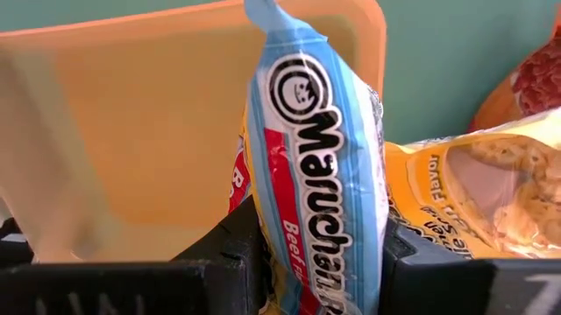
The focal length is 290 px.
closer to viewer point (261, 179) vs point (458, 42): point (261, 179)
closer to viewer point (298, 249) vs point (522, 108): point (298, 249)
closer to viewer point (19, 197) vs point (345, 237): point (345, 237)
